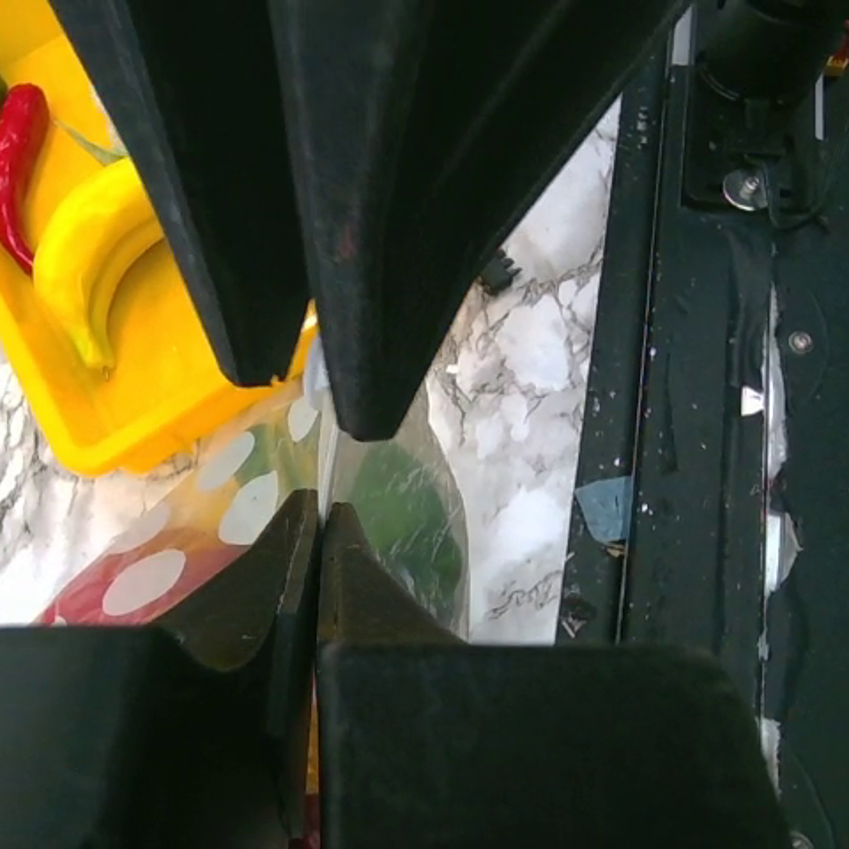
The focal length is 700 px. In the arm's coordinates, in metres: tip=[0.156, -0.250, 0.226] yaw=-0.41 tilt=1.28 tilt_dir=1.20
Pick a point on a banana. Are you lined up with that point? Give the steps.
Banana: pixel (101, 229)
Where the gripper would land if lowered vertically: (395, 635)
Error right in the picture ~ -0.144 m
Error up in the picture ~ 0.204 m
Picture right, in the arm's axes = (cos(yaw), sin(yaw)) = (cos(-0.41), sin(-0.41)) = (0.917, -0.399)
Picture up, in the arm's axes = (-sin(yaw), cos(yaw)) = (0.399, 0.917)
Move = error right * picture right + error up * picture up = -0.144 * (0.917, -0.399) + 0.204 * (0.399, 0.917) = (-0.051, 0.245) m
Goal = tip + move = (0.156, -0.250) + (-0.051, 0.245) = (0.105, -0.005) m
Distance to move = sqrt((-0.051)**2 + 0.245**2) = 0.250 m
Lined up (within 0.02 m)? 0.250 >= 0.02, so no
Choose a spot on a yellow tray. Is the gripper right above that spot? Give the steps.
Yellow tray: pixel (163, 372)
Where the gripper would land if lowered vertically: (395, 635)
Error right in the picture ~ -0.129 m
Error up in the picture ~ 0.150 m
Picture right, in the arm's axes = (cos(yaw), sin(yaw)) = (cos(-0.41), sin(-0.41)) = (0.917, -0.399)
Picture up, in the arm's axes = (-sin(yaw), cos(yaw)) = (0.399, 0.917)
Move = error right * picture right + error up * picture up = -0.129 * (0.917, -0.399) + 0.150 * (0.399, 0.917) = (-0.058, 0.189) m
Goal = tip + move = (0.156, -0.250) + (-0.058, 0.189) = (0.098, -0.061) m
Distance to move = sqrt((-0.058)**2 + 0.189**2) = 0.198 m
Lined up (within 0.02 m)? 0.198 >= 0.02, so no
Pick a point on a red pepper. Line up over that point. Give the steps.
Red pepper: pixel (22, 122)
Where the gripper would land if lowered vertically: (395, 635)
Error right in the picture ~ -0.231 m
Error up in the picture ~ 0.324 m
Picture right, in the arm's axes = (cos(yaw), sin(yaw)) = (cos(-0.41), sin(-0.41)) = (0.917, -0.399)
Picture up, in the arm's axes = (-sin(yaw), cos(yaw)) = (0.399, 0.917)
Move = error right * picture right + error up * picture up = -0.231 * (0.917, -0.399) + 0.324 * (0.399, 0.917) = (-0.083, 0.389) m
Goal = tip + move = (0.156, -0.250) + (-0.083, 0.389) = (0.073, 0.139) m
Distance to move = sqrt((-0.083)**2 + 0.389**2) = 0.398 m
Already lined up (within 0.02 m)? 0.398 >= 0.02, so no
